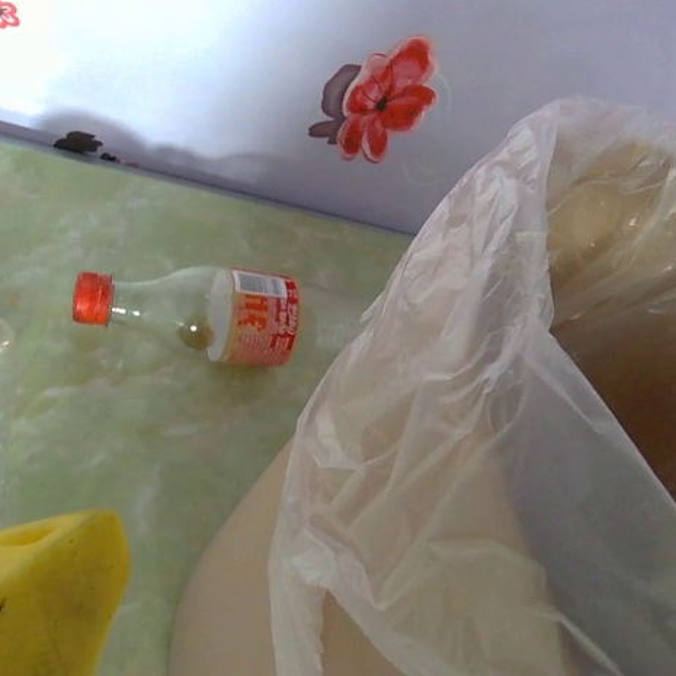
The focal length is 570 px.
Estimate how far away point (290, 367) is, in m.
0.41
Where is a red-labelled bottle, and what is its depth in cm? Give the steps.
Location: (237, 316)
Edges: (212, 361), (223, 267)
Size in the image = sqrt((223 - 212)^2 + (361 - 267)^2) = 95 px
Physical size ≈ 6.1 cm
Distance from the camera = focal length * physical size / size in the image = 570 * 6.1 / 95 = 36.6 cm
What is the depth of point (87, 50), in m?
0.38
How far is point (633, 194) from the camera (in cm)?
19.4
